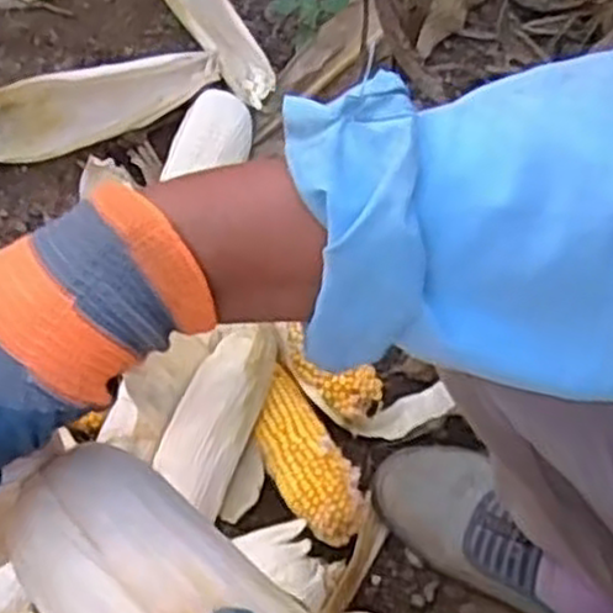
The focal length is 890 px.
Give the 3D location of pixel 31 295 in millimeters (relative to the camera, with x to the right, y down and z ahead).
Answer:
(-82, -3, 259)

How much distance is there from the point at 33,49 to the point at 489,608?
2.057 feet

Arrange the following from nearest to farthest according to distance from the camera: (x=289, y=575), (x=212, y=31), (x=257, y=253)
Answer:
1. (x=257, y=253)
2. (x=289, y=575)
3. (x=212, y=31)

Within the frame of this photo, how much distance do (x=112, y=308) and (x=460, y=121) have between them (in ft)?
0.418

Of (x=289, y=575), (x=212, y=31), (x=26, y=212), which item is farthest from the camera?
(x=212, y=31)

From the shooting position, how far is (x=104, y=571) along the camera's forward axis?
297 mm

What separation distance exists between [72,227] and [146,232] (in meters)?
0.025

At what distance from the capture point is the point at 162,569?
0.298 meters

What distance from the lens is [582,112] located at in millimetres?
287

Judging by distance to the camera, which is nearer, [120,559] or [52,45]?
[120,559]

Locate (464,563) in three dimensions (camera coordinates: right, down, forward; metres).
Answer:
(0.109, 0.179, 0.676)

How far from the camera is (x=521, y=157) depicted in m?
0.283

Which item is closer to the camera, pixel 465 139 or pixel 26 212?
pixel 465 139

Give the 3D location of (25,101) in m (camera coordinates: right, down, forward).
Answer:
(-0.260, -0.189, 0.787)

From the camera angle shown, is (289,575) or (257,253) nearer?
(257,253)

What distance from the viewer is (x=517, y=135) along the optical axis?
28.5 cm

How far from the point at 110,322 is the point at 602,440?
0.224 metres

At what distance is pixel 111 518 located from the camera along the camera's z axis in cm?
30.2

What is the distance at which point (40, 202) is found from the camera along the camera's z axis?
2.627ft

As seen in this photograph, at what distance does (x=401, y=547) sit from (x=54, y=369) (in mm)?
503

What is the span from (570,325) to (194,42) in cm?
67.1

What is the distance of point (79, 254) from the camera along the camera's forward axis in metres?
0.261

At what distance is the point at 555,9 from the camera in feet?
2.948
